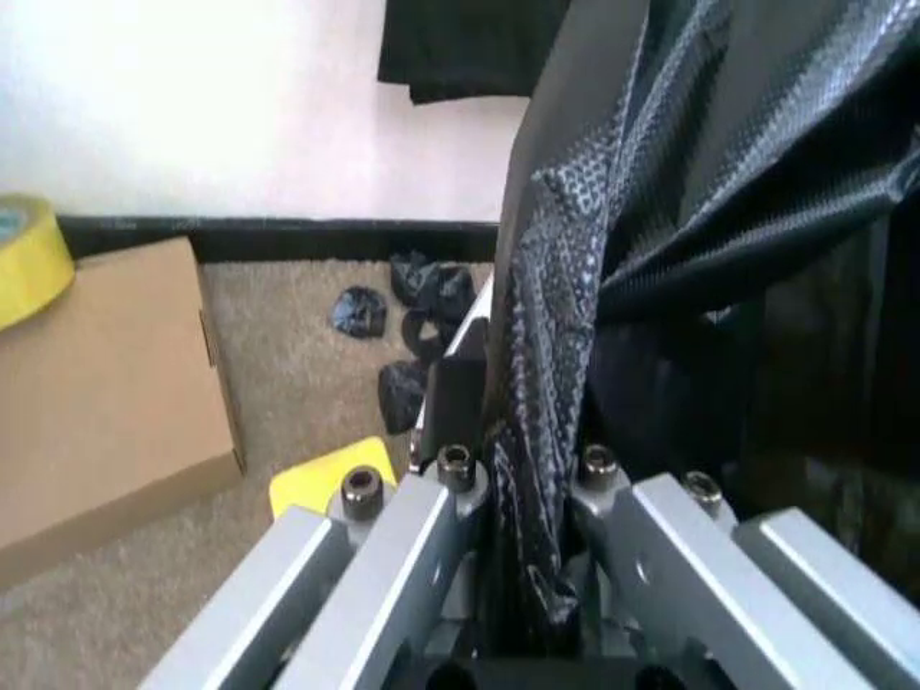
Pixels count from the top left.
teleop here, will the garbage bag @ (360, 312) fit between the pads at 2 inches open? Yes or no?
No.

Could you estimate how far the garbage bag @ (360, 312) is from the camera? Round it.
That's 22 inches.

